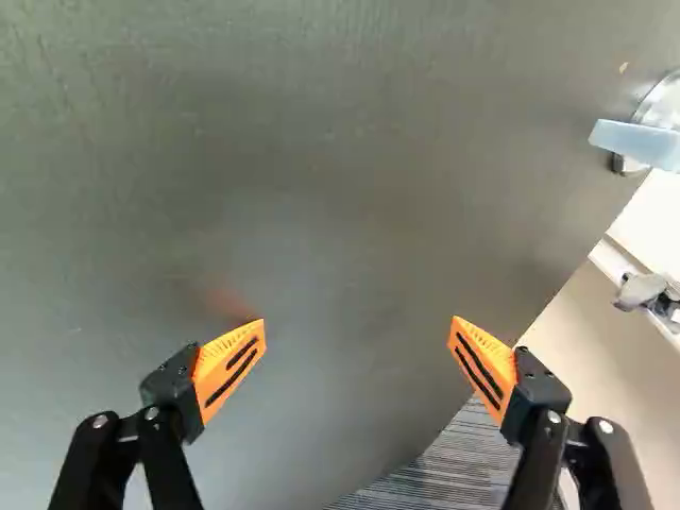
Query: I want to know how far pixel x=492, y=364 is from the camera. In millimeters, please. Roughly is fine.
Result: About 130 mm
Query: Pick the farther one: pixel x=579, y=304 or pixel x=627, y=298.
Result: Pixel x=579, y=304
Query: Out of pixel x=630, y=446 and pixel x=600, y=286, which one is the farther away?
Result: Pixel x=600, y=286
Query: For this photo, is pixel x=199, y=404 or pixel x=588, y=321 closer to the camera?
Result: Pixel x=199, y=404
